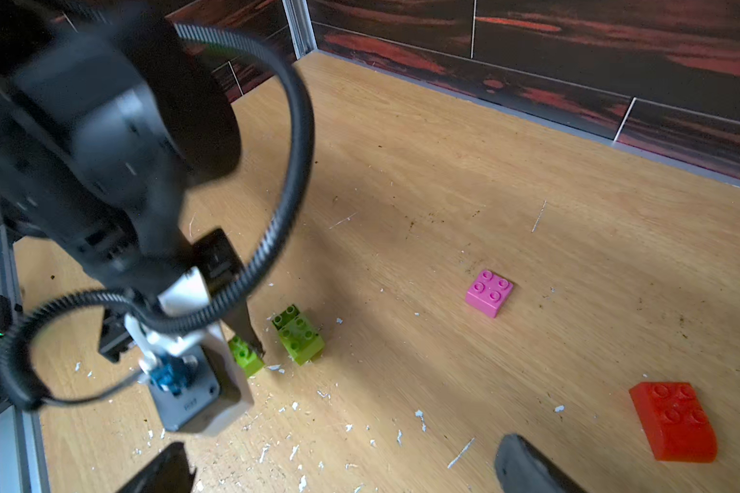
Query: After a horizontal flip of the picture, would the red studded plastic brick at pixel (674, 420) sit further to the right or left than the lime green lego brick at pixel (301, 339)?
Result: left
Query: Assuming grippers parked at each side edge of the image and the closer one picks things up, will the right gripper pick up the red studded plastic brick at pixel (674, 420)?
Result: yes
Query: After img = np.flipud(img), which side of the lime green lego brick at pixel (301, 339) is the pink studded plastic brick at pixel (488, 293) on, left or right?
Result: right
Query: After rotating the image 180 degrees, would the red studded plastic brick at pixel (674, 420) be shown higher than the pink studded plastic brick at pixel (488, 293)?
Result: yes
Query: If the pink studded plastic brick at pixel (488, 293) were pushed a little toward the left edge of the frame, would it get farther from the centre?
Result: no
